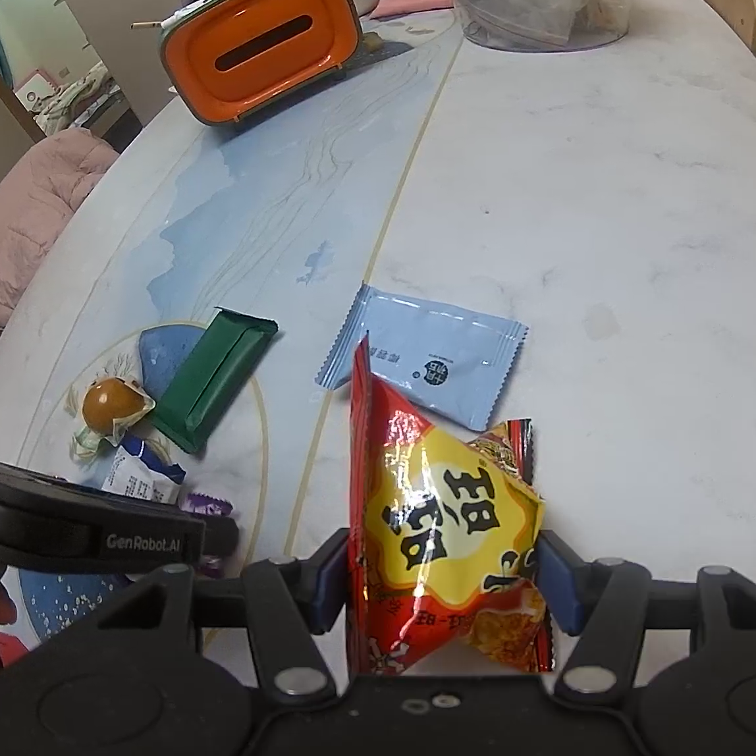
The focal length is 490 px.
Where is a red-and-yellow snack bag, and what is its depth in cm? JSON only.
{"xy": [444, 531], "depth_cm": 11.8}
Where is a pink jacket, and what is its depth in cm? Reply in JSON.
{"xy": [68, 153], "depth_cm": 68.5}
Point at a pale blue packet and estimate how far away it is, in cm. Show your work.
Pixel: (448, 355)
Edge pixels: (340, 331), (505, 378)
Apparent size = sqrt((505 - 340)**2 + (378 - 331)**2) = 172 px
Real size ~ 8.5 cm
Distance = focal length * real size / apparent size = 490 * 8.5 / 172 = 24.2 cm
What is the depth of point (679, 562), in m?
0.179
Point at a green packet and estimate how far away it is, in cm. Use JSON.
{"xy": [207, 382], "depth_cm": 25.6}
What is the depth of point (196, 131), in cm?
44.5
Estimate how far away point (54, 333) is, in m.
0.344
